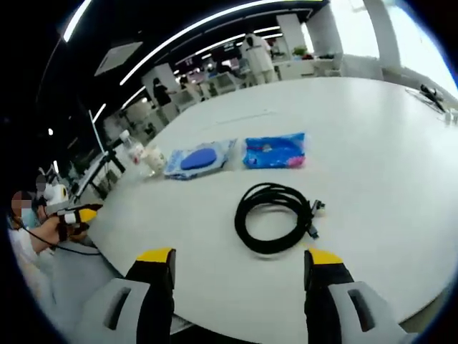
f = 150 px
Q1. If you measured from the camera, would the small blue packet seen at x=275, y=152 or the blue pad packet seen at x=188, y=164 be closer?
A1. The small blue packet is nearer the lens.

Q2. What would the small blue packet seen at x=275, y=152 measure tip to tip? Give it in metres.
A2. It comes to about 0.12 m.

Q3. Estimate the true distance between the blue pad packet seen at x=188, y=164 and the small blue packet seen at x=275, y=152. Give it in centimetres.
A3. The distance is about 22 cm.

